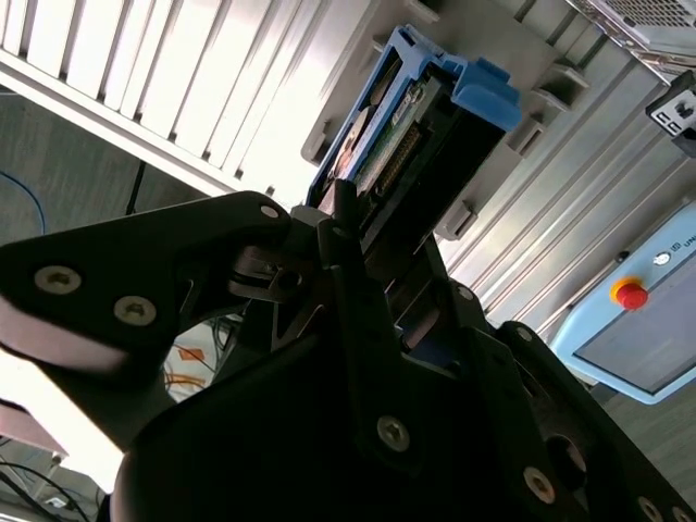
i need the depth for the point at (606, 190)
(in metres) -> That's 0.48 m.
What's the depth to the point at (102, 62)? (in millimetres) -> The point at (102, 62) sits about 431 mm away.
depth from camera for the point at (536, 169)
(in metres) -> Around 0.47 m.
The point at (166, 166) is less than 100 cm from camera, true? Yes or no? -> Yes
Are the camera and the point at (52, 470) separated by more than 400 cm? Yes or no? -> No
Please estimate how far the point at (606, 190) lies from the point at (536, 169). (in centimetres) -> About 9 cm apart.
